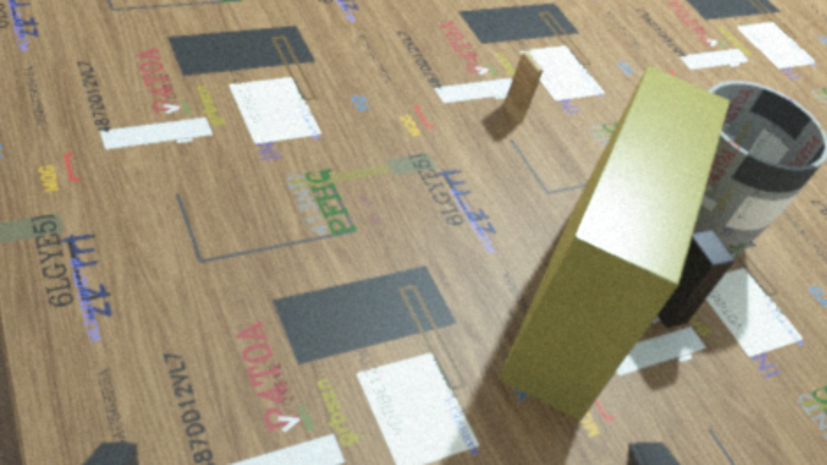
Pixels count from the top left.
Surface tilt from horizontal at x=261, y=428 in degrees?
Roughly 0 degrees.
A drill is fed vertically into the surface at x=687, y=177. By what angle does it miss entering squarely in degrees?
Roughly 0 degrees.
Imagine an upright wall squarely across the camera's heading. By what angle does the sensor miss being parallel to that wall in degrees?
Roughly 47 degrees.
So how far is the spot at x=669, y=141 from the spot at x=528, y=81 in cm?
Roughly 19 centimeters.
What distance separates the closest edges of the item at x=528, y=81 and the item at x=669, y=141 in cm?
Roughly 9 centimeters.
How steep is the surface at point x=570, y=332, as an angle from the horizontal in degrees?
Roughly 90 degrees.
